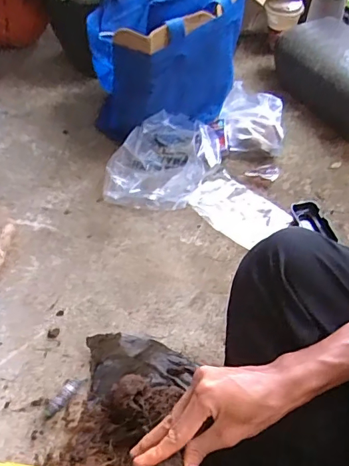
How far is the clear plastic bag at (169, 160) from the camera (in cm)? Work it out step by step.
Opposite edges: (106, 163), (220, 163)
True size ≈ 21.4 cm
Size in pixels = 220 - 106 = 114 px
Focal length ≈ 460 px
Distance = focal length * true size / size in pixels = 460 * 21.4 / 114 = 86.4 cm
